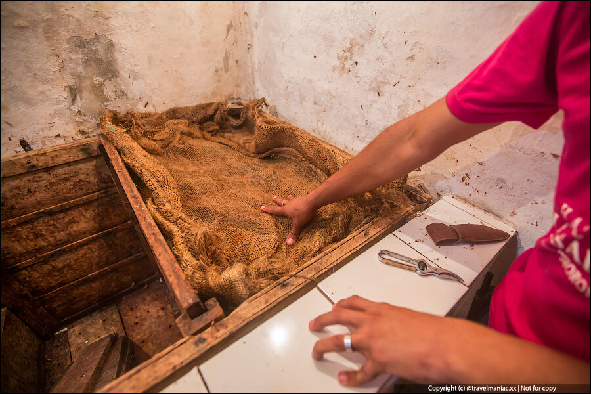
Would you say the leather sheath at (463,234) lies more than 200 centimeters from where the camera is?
Nope
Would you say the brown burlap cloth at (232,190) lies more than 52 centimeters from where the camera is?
Yep
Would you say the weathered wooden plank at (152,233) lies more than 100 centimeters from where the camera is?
Nope
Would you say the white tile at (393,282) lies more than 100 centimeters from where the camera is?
Nope
